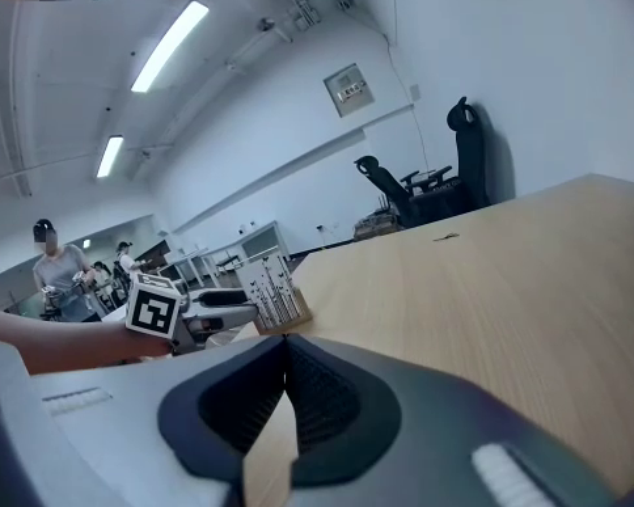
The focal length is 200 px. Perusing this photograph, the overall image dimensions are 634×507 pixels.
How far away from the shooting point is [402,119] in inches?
73.55

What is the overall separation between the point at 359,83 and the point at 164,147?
3.427 m

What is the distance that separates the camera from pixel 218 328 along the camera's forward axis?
0.816ft

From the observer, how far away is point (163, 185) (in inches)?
133.34

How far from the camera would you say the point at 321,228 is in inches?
112.38

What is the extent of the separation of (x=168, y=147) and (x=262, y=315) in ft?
13.654

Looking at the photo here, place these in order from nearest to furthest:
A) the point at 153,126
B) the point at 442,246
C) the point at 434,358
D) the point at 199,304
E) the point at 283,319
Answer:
the point at 434,358, the point at 199,304, the point at 283,319, the point at 442,246, the point at 153,126

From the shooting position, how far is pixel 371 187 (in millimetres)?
2402

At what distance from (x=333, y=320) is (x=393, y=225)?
7.009ft

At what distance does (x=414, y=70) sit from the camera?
1.462 meters

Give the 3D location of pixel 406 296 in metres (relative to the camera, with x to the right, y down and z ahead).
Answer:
(0.144, 0.070, 0.307)

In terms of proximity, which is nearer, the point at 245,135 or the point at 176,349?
the point at 176,349

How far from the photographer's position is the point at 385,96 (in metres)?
1.787

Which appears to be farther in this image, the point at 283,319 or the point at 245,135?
the point at 245,135

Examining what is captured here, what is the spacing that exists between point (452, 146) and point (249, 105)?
8.516 ft

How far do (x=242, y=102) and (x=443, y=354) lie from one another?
3.244 metres

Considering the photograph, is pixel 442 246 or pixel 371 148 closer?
pixel 442 246

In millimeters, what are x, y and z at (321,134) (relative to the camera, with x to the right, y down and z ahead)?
(87, -1463, 2197)

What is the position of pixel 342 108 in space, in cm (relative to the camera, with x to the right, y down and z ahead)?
(34.4, -168.9, 198.4)

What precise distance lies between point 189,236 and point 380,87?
4.469 metres

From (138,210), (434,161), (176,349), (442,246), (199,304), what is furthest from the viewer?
(138,210)

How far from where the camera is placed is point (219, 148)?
104.44 inches

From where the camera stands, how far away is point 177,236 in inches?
158.82
